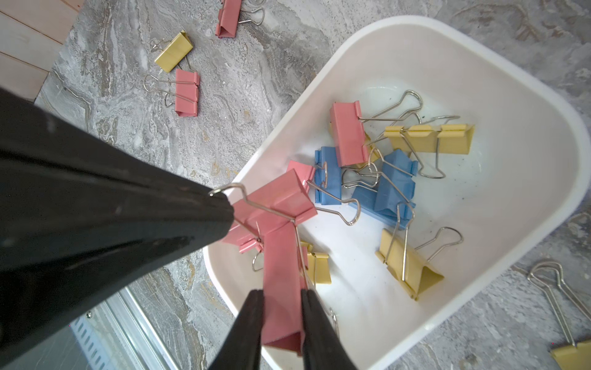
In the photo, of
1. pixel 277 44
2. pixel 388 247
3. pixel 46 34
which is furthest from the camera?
pixel 46 34

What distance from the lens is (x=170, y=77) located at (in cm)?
28.3

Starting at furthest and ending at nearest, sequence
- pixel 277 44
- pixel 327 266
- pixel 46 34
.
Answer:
pixel 46 34 → pixel 277 44 → pixel 327 266

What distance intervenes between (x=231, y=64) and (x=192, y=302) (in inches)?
11.04

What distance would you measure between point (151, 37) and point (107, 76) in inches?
3.78

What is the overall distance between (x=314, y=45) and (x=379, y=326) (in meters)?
0.26

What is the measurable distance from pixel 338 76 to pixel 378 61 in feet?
0.13

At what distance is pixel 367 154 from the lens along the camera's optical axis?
0.18 metres

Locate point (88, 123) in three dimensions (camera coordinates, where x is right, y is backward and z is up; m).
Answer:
(-0.311, -0.330, 0.088)

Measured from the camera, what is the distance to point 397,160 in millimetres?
175

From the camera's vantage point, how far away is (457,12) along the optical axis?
187 mm

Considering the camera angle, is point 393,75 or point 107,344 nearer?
point 393,75

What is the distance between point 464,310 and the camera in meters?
0.18

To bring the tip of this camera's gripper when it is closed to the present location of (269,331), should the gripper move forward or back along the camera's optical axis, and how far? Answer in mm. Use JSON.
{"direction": "back", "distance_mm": 21}

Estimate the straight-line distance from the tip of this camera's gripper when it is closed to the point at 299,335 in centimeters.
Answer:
2.2

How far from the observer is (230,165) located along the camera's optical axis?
0.25 m

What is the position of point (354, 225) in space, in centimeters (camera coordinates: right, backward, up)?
(7.0, -20.4, -3.9)

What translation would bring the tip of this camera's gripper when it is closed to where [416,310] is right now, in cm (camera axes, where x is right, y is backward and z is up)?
(9.3, -4.9, -3.3)

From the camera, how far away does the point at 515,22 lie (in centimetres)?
17.4

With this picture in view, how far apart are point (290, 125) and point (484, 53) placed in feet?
0.42

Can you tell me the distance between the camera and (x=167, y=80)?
11.14 inches

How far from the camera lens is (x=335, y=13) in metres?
0.22

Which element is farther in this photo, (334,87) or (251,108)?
(251,108)

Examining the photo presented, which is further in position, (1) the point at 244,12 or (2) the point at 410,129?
(1) the point at 244,12

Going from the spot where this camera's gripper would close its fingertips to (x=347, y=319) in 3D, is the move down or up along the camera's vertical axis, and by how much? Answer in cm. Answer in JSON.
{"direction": "down", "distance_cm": 7.2}

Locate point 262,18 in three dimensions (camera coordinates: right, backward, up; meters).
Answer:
(-0.024, -0.244, 0.181)

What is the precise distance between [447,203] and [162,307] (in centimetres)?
34.7
